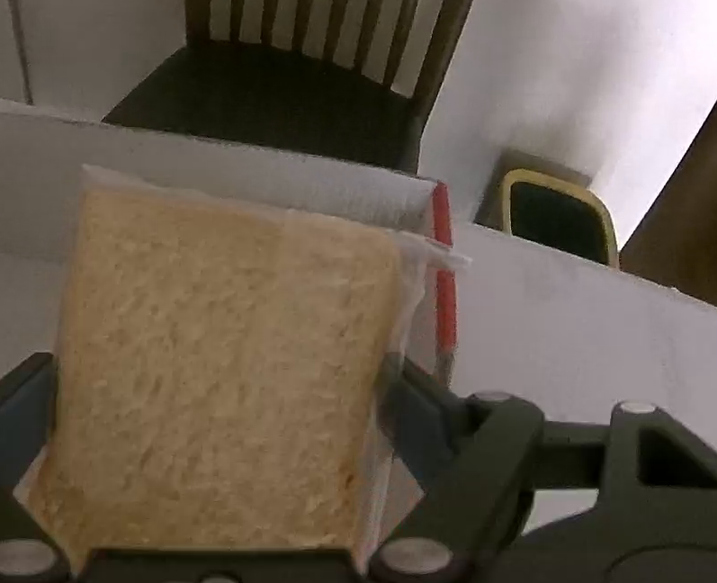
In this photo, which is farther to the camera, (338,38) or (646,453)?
(338,38)

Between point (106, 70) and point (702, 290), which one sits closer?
point (106, 70)

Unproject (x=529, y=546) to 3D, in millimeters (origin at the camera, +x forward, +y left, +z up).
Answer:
(63, -18, -26)

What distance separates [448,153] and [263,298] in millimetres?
1168

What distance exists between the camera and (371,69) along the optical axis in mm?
1044

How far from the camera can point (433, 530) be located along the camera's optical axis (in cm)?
6.7

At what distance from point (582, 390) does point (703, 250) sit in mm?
1588

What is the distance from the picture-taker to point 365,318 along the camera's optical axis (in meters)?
0.131

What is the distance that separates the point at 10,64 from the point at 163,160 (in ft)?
3.410

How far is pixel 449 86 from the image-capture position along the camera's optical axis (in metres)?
1.128

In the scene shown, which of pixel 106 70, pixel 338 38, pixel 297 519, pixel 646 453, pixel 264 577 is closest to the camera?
pixel 264 577

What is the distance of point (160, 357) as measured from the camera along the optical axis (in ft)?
0.406

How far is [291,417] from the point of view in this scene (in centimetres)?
12.4

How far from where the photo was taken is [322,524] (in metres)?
0.121

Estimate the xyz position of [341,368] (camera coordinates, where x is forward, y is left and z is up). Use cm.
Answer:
(12.8, 0.3, -1.5)

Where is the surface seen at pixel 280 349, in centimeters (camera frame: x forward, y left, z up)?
(12.7, 1.5, -1.1)

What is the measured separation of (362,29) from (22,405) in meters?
0.987

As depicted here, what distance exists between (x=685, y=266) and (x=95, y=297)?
1.808m

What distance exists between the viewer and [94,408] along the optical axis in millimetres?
119

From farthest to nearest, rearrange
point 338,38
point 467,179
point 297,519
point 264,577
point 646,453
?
point 467,179, point 338,38, point 297,519, point 646,453, point 264,577

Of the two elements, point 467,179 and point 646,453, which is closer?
point 646,453

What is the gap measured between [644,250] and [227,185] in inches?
62.59

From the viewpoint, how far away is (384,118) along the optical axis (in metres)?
1.005
